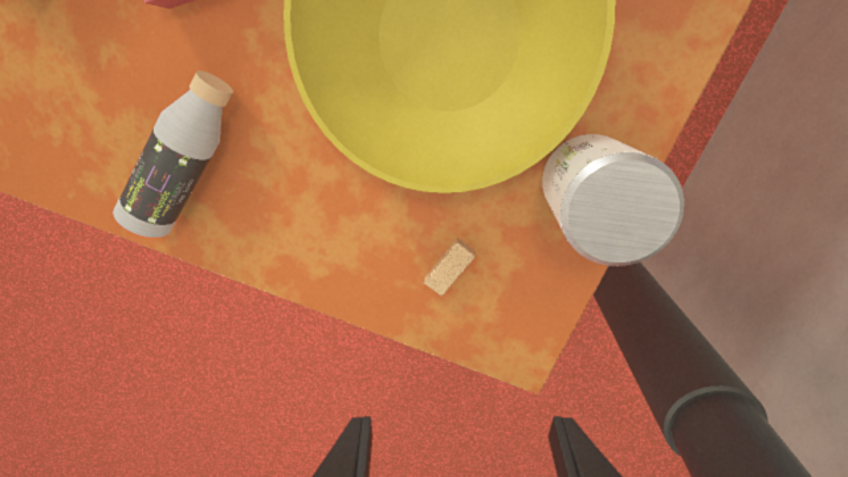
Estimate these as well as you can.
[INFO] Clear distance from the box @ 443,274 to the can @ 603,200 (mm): 77
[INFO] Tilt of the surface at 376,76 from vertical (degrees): 54
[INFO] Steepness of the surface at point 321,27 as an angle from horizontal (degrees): 48
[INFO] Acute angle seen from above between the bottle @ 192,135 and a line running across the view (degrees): 53
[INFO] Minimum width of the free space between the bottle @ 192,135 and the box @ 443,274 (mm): 217
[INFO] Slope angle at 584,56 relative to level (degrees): 55
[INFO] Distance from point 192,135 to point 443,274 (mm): 240
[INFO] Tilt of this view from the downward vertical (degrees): 20
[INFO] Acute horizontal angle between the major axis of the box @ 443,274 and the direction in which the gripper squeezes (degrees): 54
